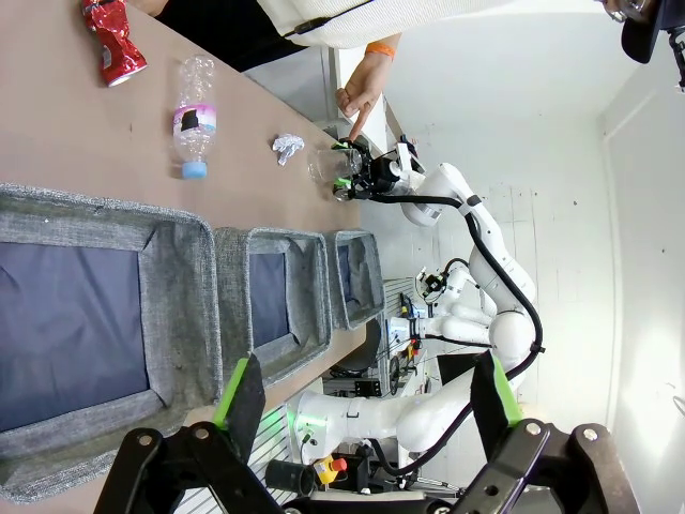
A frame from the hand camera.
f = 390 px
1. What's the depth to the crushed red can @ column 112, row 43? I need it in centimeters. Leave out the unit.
31.0
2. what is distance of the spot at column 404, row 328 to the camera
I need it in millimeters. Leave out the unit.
2186
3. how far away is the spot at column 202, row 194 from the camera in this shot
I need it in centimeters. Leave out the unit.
52.3
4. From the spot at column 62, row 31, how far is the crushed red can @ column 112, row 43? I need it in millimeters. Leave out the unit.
65
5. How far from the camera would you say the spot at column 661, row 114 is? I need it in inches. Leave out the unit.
75.9
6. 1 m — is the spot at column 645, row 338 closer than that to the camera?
no
